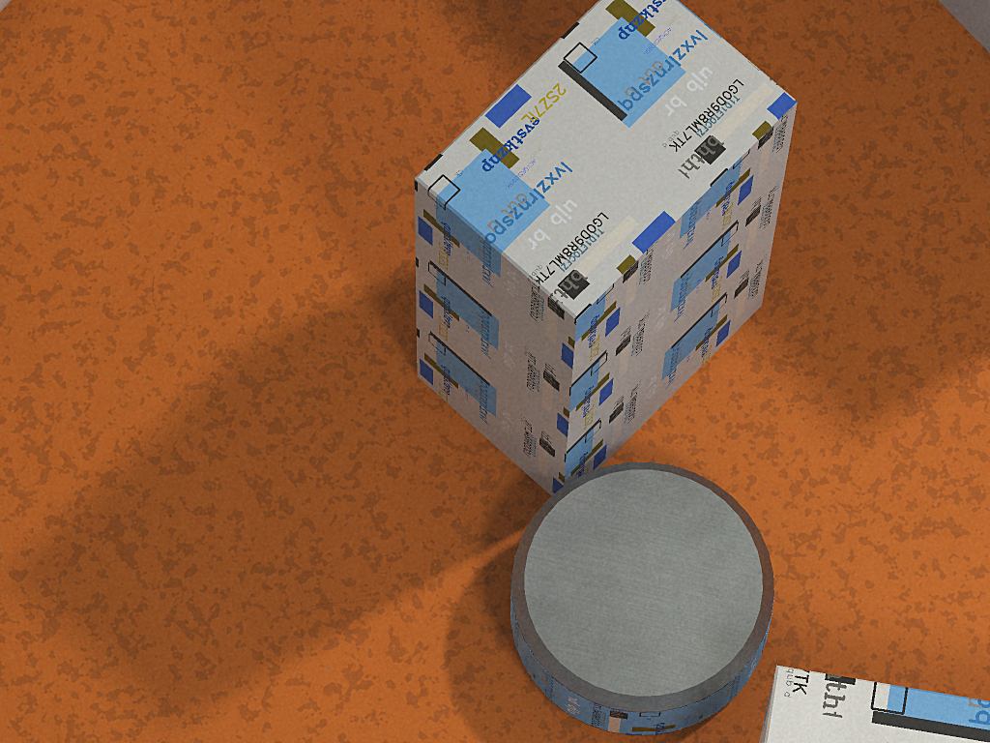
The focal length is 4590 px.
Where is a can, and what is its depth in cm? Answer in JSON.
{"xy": [641, 598], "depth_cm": 147.6}
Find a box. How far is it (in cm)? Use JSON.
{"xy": [597, 234], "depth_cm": 137.7}
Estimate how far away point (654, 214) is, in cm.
137.9
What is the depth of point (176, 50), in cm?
158.3
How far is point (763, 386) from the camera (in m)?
1.541
